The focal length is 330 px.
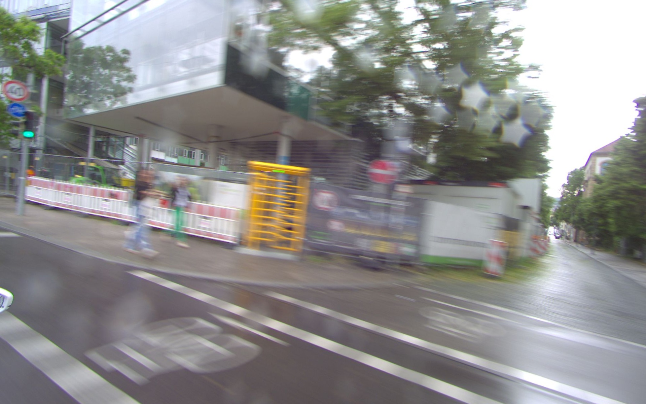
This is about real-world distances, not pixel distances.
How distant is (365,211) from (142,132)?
1634 cm

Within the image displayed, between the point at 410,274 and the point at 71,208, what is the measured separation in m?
11.9

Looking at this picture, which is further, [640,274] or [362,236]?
[640,274]

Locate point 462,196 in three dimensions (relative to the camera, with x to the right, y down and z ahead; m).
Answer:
(5.33, -0.54, 12.81)

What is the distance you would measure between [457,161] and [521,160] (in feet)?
11.2

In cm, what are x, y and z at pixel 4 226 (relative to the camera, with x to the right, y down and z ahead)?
(-823, 37, 853)

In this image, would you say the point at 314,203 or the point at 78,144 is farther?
the point at 78,144

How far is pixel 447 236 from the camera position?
996 centimetres

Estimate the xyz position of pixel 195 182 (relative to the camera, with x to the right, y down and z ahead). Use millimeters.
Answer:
(-3772, -815, 9731)

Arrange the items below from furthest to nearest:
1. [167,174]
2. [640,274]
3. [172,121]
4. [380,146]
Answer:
[640,274]
[172,121]
[380,146]
[167,174]

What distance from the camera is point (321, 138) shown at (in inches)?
677

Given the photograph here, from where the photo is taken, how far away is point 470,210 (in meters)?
10.4

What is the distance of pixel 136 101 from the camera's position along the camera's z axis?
13.6 meters

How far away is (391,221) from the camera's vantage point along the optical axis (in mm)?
9377

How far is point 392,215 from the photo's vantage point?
939 cm

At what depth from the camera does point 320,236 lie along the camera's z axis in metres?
9.22

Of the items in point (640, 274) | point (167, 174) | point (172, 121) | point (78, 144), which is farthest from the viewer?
point (78, 144)

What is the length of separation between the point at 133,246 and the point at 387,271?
5997 millimetres

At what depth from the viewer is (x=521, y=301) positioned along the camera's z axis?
24.8ft

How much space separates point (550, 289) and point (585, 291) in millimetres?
1510

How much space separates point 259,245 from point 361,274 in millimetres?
3086

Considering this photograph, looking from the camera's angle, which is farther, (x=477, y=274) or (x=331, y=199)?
(x=477, y=274)

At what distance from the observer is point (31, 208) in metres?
12.5
